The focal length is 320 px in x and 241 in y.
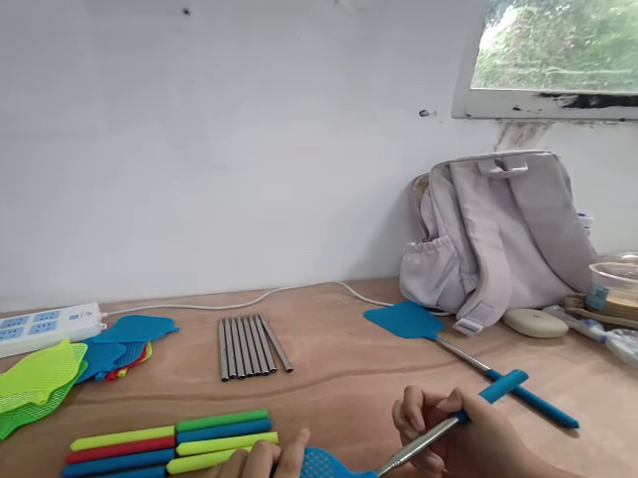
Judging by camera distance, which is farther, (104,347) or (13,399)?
(104,347)

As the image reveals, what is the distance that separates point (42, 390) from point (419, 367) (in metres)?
0.463

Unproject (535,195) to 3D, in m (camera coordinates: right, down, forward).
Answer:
(0.366, -0.097, 0.618)

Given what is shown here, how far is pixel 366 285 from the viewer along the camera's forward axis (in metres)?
0.696

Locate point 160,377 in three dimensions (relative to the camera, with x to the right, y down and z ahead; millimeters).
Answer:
(-201, 233, 363)

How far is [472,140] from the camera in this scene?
2.297 feet

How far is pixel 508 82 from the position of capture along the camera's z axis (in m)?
0.741

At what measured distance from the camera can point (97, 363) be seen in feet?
1.172

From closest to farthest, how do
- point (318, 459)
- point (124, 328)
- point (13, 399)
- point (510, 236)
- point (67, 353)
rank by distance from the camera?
point (318, 459) < point (13, 399) < point (67, 353) < point (124, 328) < point (510, 236)

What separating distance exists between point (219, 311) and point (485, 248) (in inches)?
18.26

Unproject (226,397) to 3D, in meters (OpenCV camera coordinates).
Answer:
(-0.107, 0.243, 0.341)

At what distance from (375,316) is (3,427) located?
1.682 feet

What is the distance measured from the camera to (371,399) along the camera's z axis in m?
0.358

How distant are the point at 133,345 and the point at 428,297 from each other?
481 mm

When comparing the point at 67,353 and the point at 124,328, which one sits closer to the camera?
the point at 67,353

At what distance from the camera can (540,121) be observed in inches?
29.42

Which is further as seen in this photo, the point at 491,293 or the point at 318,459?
the point at 491,293

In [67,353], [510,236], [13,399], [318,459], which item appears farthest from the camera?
[510,236]

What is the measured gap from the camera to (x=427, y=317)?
558 millimetres

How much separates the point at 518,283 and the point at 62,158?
80.9 centimetres

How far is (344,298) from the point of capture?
615 millimetres

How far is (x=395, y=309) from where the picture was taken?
0.583 metres

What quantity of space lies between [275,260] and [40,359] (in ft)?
1.415
